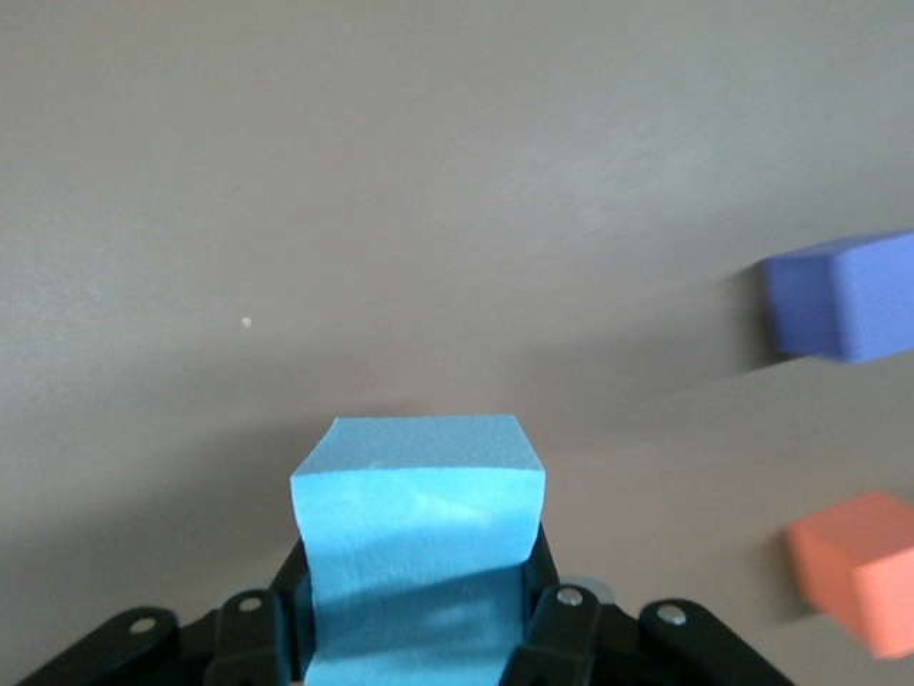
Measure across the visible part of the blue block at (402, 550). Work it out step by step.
Physical span ≈ 5.3 cm
Edges: (306, 550), (530, 550)
Span in pixels = 530 - 306 = 224 px
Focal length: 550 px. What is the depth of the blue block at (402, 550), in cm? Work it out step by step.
Depth = focal length · physical span / span in pixels = 550 · 5.3 / 224 = 13.0 cm
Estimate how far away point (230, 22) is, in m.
0.290
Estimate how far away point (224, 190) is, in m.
0.301
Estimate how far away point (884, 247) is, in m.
0.278
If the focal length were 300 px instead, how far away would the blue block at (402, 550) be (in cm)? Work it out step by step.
Depth = focal length · physical span / span in pixels = 300 · 5.3 / 224 = 7.1 cm
